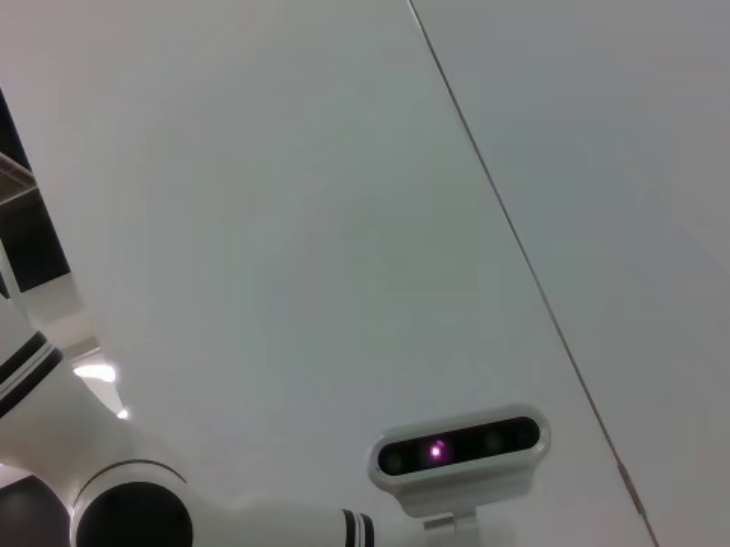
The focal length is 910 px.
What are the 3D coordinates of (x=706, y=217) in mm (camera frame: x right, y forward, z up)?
(282, 754, 46)

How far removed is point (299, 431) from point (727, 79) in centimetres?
46.5

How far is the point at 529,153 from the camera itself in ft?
2.561

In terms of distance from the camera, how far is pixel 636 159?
2.517 feet

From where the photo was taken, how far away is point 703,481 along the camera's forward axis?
73.3 centimetres

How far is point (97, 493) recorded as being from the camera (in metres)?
0.480

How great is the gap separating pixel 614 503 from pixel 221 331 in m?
0.360

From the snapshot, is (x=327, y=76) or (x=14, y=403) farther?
(x=327, y=76)

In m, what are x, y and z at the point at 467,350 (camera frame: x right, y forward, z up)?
(0.086, 0.769, -0.065)

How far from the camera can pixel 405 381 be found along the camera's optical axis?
0.773 meters

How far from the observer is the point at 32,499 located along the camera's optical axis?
2.940m

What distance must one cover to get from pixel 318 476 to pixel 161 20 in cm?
43.1

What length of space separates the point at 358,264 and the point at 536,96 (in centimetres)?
21.0

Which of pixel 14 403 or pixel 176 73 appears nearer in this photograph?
pixel 14 403

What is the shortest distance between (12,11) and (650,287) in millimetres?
624

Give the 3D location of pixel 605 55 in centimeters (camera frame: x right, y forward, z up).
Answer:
(20.4, 78.1, 18.5)

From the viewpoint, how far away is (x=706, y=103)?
2.508 feet

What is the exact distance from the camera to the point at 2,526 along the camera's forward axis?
2.941m

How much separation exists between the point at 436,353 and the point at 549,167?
185mm

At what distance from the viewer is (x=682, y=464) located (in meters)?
0.737

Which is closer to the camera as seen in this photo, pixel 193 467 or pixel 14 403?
pixel 14 403
